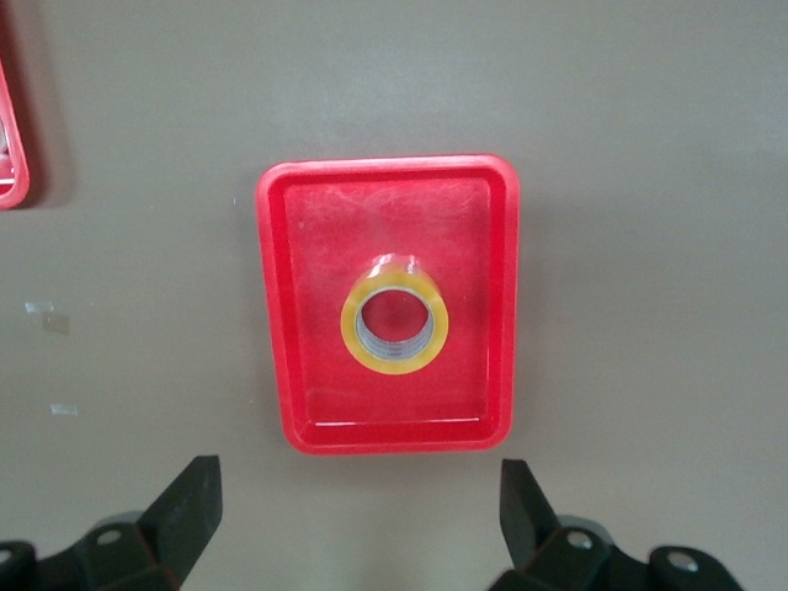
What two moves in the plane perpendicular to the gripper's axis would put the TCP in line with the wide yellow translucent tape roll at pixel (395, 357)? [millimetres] Move 13 millimetres to the right and 46 millimetres down.
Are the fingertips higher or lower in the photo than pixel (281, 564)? In the photo, the fingertips appear higher than pixel (281, 564).
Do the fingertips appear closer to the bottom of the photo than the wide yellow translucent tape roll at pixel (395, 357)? Yes.
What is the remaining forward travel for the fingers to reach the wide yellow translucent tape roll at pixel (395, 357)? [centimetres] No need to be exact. 35 centimetres ahead.
